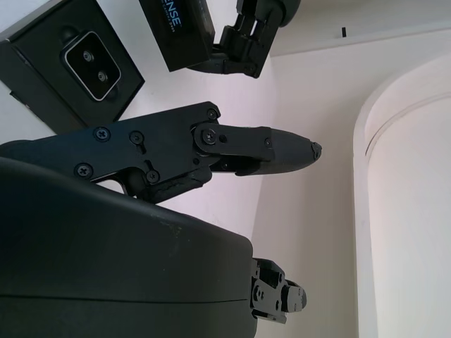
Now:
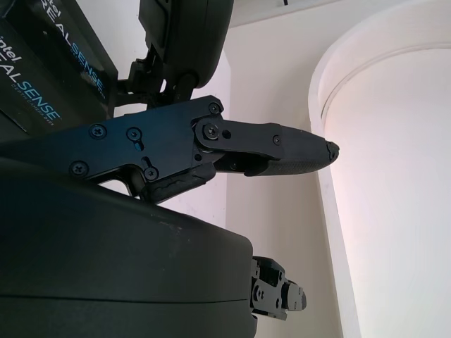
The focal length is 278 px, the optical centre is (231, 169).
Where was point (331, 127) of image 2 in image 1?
[375, 162]
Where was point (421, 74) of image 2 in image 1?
out of view
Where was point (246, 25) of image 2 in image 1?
[301, 54]
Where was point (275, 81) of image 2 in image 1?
[323, 110]
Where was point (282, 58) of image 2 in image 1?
[333, 88]
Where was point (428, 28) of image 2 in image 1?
out of view
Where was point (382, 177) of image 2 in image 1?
[428, 224]
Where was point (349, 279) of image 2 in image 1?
[375, 329]
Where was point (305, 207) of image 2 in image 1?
[337, 242]
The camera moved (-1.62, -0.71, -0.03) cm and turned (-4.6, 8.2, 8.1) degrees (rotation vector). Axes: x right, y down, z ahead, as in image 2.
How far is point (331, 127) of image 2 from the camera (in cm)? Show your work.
In image 1: (375, 162)
Lens distortion: small
With the camera's turn undone = (375, 162) rotated by (4.6, -8.2, -8.1) degrees = (325, 124)
Shift in x = 325 - 331 = -6 px, too small to triangulate
Depth by eye ≈ 100.0 cm
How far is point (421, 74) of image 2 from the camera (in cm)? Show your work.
In image 1: out of view, so can't triangulate
Depth by eye ≈ 97.0 cm
